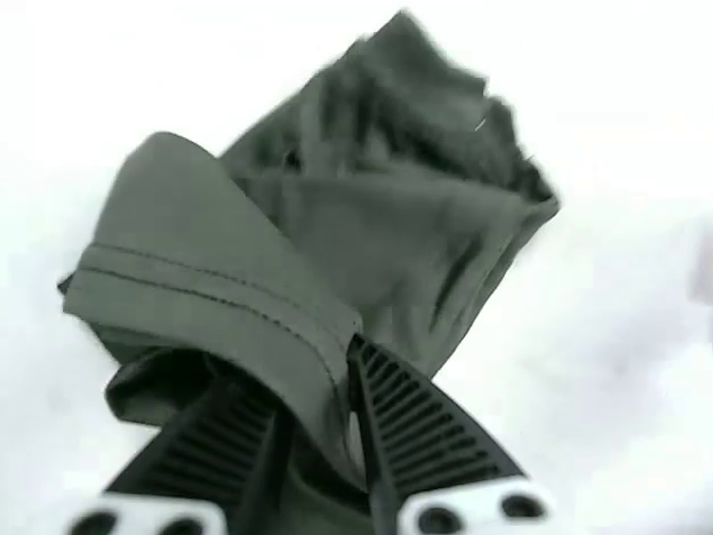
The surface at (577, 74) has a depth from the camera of 22.2 cm.
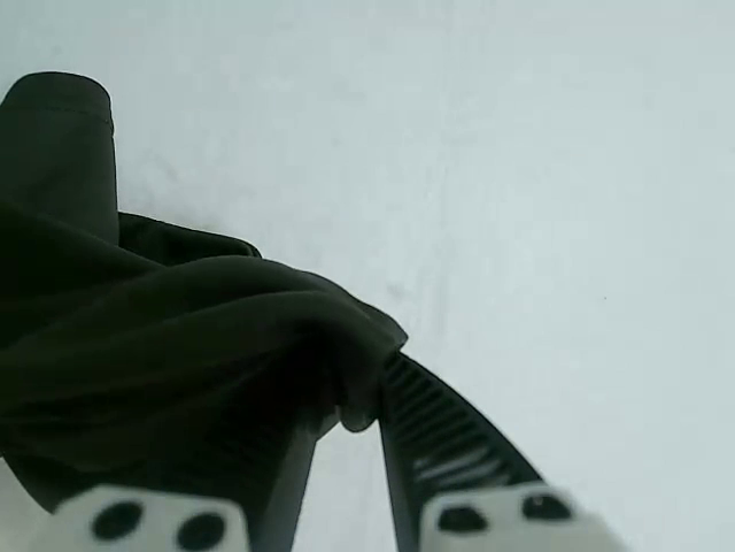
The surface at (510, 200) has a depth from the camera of 26.4 cm.
